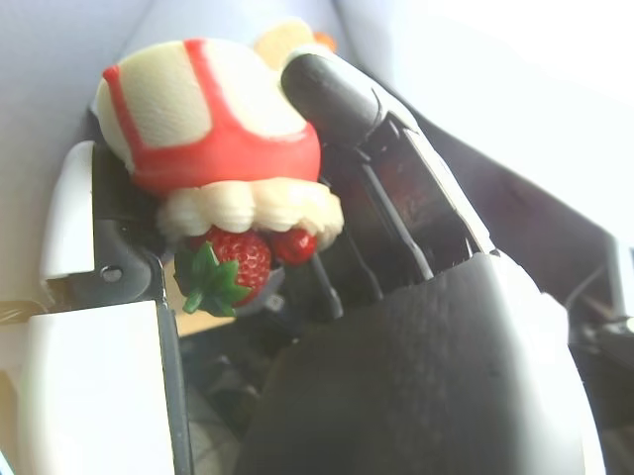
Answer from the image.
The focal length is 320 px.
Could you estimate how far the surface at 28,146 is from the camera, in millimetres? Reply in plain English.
From where the picture was taken, the surface at 28,146 is about 261 mm away.
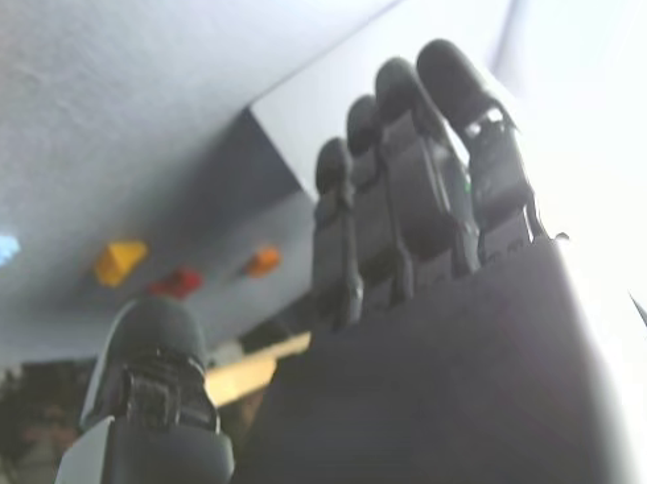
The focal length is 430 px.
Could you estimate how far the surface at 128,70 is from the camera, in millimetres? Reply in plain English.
From where the picture was taken, the surface at 128,70 is about 236 mm away.
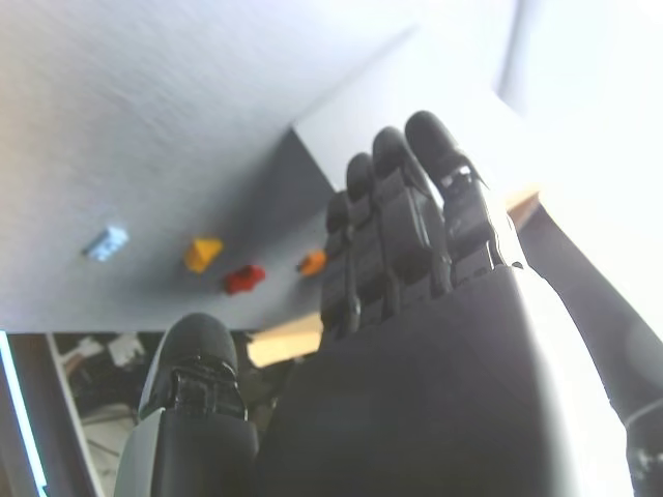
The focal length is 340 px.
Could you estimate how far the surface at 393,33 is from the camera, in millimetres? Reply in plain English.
From where the picture was taken, the surface at 393,33 is about 281 mm away.
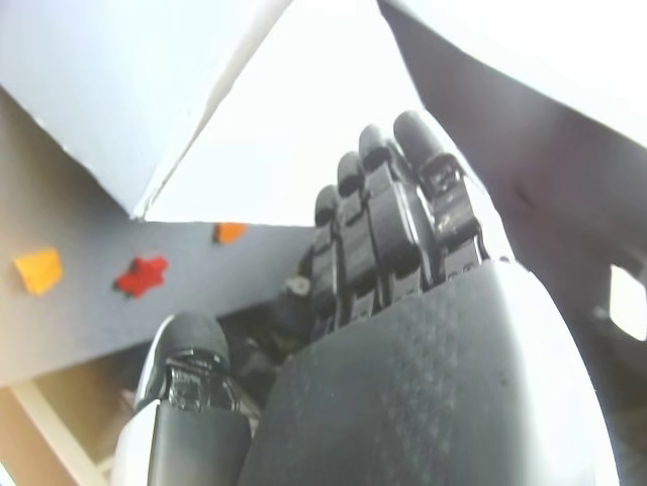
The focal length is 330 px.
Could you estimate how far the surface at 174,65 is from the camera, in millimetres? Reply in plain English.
From where the picture was taken, the surface at 174,65 is about 138 mm away.
